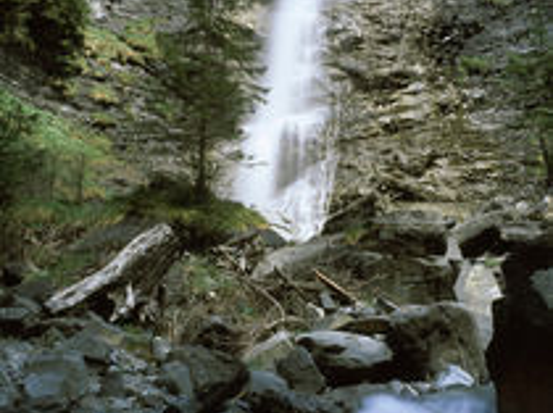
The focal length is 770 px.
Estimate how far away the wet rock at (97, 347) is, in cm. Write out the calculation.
Edge pixels: (69, 344), (119, 344)
Actual span ~ 35.7 cm
Span in the image = 119 - 69 = 50 px
Depth = focal length * actual span / span in the image = 770 * 35.7 / 50 = 549.8 cm
